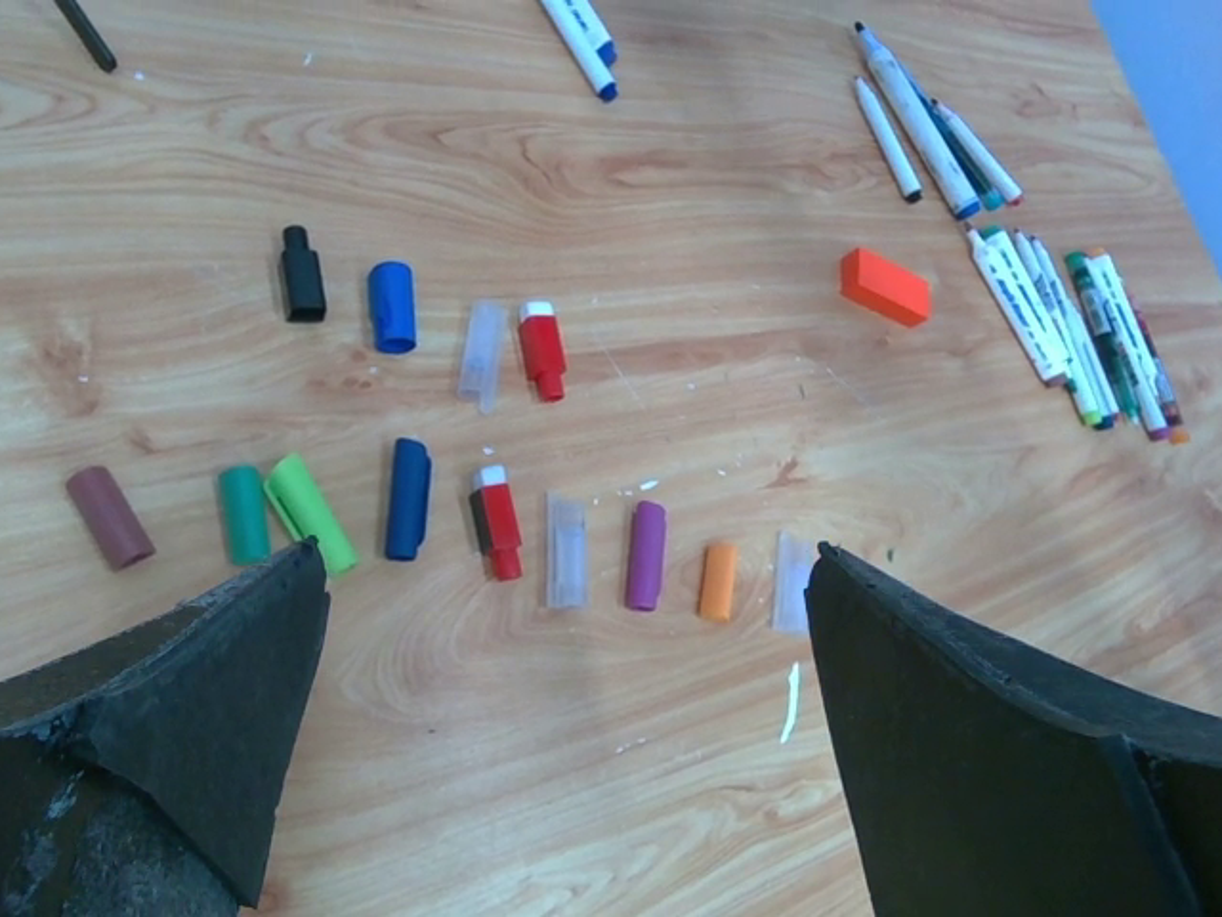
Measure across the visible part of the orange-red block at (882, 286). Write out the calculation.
True span ≈ 5.6 cm
Endpoints: (840, 265), (931, 311)
Apparent span = √((931 − 840)² + (311 − 265)²) = 102 px
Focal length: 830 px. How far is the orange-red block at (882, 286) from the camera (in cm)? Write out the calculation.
Depth = focal length × true span ÷ apparent span = 830 × 5.6 ÷ 102 = 45.6 cm
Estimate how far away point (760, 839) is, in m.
0.314
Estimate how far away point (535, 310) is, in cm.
32.9
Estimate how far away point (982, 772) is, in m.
0.087
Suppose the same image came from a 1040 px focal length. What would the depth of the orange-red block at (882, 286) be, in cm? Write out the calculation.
Depth = focal length × true span ÷ apparent span = 1040 × 5.6 ÷ 102 = 57.1 cm
